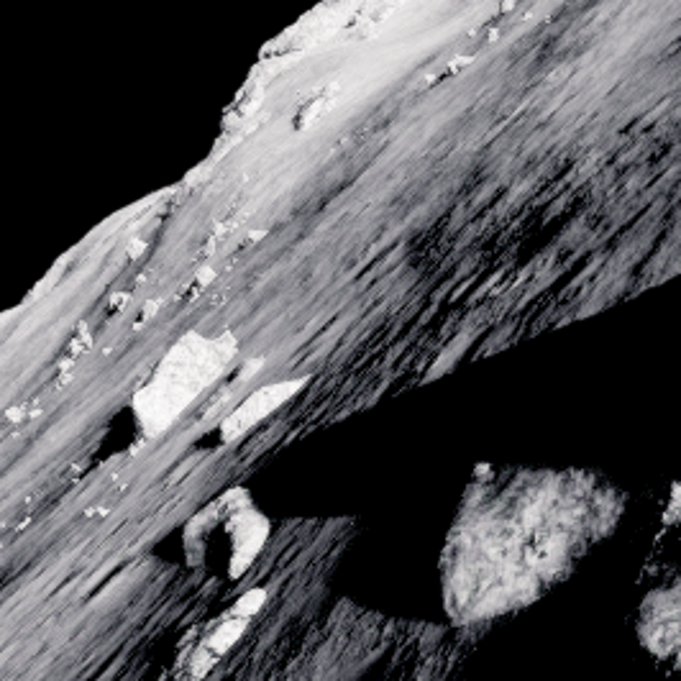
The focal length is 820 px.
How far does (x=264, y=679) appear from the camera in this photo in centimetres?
1038

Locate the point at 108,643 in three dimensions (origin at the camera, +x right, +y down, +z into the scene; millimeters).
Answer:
(-4847, 6376, 16549)

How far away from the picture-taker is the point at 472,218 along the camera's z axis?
2803 cm

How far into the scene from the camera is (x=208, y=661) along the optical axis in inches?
471

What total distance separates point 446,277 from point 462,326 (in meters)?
5.35

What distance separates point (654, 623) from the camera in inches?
233

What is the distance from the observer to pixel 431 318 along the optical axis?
20.6 meters

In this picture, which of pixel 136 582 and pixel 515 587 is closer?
pixel 515 587

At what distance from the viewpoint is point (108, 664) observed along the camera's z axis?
15427 millimetres

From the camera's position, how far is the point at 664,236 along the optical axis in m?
14.0

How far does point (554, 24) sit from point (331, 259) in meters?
28.2

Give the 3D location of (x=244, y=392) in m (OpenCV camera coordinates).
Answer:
(-3.35, 1.96, 28.71)

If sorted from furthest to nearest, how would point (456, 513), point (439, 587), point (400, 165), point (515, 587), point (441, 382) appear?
point (400, 165) → point (441, 382) → point (456, 513) → point (439, 587) → point (515, 587)

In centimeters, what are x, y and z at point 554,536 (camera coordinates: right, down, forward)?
(216, 200, 805)

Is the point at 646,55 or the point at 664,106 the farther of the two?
the point at 646,55

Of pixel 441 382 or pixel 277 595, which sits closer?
pixel 277 595

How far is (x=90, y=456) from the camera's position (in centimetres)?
3895

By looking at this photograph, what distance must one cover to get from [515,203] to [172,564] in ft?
48.7

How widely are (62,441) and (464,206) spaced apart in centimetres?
3127

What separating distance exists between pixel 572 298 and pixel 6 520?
3283 centimetres

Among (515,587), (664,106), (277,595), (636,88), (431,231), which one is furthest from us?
(431,231)

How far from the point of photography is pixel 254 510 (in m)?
16.5

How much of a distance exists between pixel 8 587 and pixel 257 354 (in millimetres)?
12716
